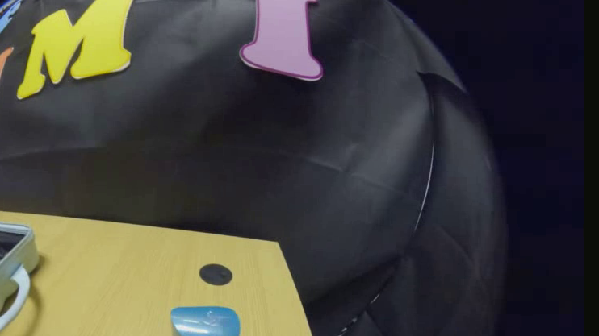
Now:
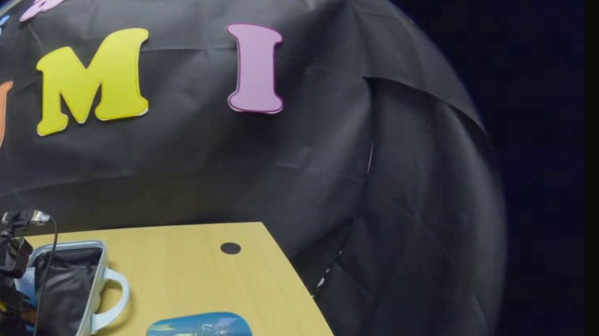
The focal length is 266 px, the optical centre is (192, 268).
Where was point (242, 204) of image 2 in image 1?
[254, 212]
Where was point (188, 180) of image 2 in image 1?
[178, 164]
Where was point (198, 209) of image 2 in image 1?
[188, 207]
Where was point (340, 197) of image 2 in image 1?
[388, 221]
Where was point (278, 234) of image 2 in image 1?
[298, 263]
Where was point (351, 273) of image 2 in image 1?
[381, 328]
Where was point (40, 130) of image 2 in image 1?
[20, 93]
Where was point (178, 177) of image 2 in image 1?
[164, 159]
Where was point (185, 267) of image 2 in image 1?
[127, 283]
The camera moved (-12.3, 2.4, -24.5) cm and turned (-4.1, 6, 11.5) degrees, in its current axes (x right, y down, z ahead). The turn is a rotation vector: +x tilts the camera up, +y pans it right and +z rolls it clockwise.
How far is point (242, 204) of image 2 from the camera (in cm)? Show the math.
Same point in image 1: (254, 212)
Lens distortion: too large to triangulate
Estimated depth ≈ 80.5 cm
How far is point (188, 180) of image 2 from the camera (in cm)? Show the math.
Same point in image 1: (178, 164)
Lens distortion: too large to triangulate
Estimated depth ≈ 74.2 cm
